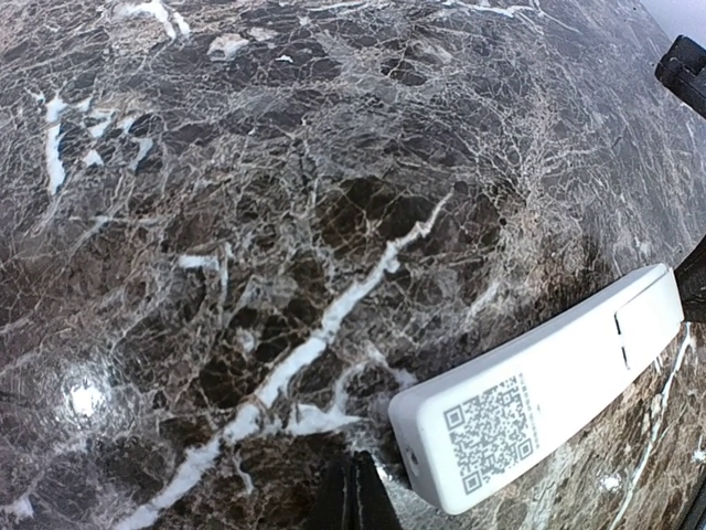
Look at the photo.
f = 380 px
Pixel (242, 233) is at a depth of 0.105 m.
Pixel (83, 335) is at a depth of 0.086 m.
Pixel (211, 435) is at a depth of 0.090 m.
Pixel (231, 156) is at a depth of 0.110 m.
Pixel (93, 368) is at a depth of 0.084 m.
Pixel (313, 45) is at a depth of 0.129 m.
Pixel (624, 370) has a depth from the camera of 0.109 m.
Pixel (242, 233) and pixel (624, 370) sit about 0.141 m from each other.
